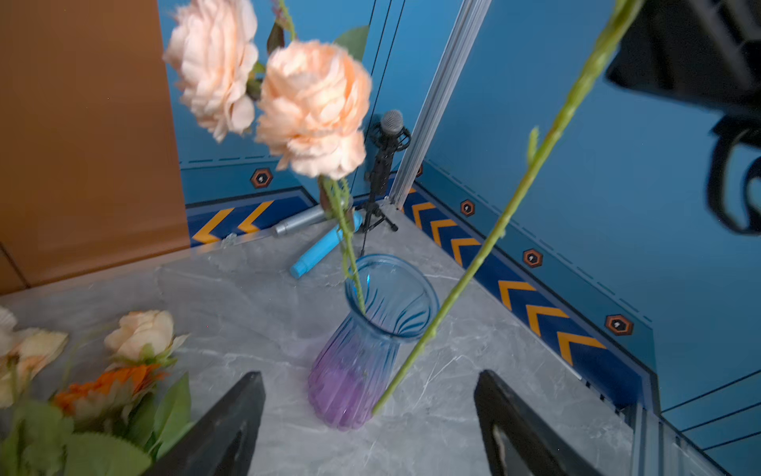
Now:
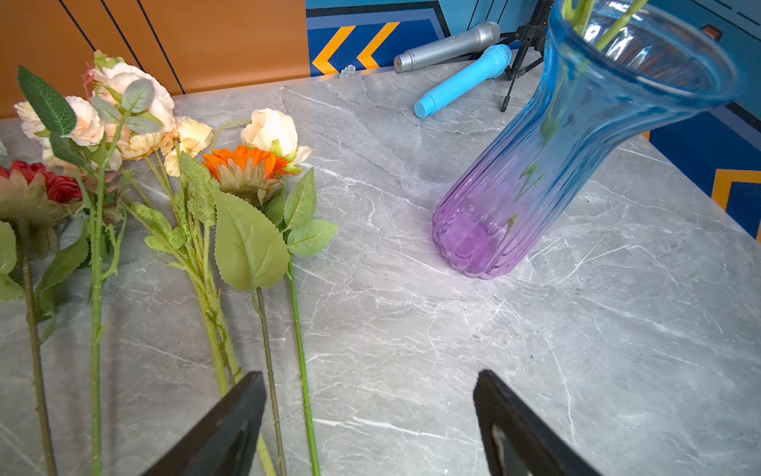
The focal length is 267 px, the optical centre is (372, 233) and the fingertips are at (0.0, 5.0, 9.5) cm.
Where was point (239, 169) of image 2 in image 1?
[101, 396]
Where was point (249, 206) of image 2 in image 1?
[111, 438]
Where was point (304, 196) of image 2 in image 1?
[177, 403]
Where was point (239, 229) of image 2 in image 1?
[96, 468]
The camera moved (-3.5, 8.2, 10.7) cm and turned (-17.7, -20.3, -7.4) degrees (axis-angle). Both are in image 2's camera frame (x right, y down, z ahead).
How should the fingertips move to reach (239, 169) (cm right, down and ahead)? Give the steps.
In image 1: (101, 396)
Lens distortion: small, but non-square pixels can throw off triangulation
Depth ~ 26.1 cm
Right of the camera ~ -13.1 cm
Down from the camera ~ -5.9 cm
From the fingertips = (right, down, depth) - fingertips = (-13.1, -5.9, 26.1) - (0.0, 5.0, 9.5) = (-13.1, -10.9, 16.6) cm
Between the fingers? no
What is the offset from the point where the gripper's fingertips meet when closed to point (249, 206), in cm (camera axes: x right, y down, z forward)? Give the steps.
In image 1: (111, 438)
Lens distortion: small, but non-square pixels can throw off triangulation
Depth ~ 24.7 cm
Right of the camera = (x - centre x) * depth / focal length = (249 - 372) * 24.7 / 267 = -11.4 cm
Down from the camera = (y - centre y) * depth / focal length = (206 - 233) * 24.7 / 267 = -2.5 cm
From the fingertips = (right, down, depth) - fingertips = (-11.4, -2.5, 24.7) - (0.0, 5.0, 9.5) = (-11.4, -7.5, 15.2) cm
Between the fingers? no
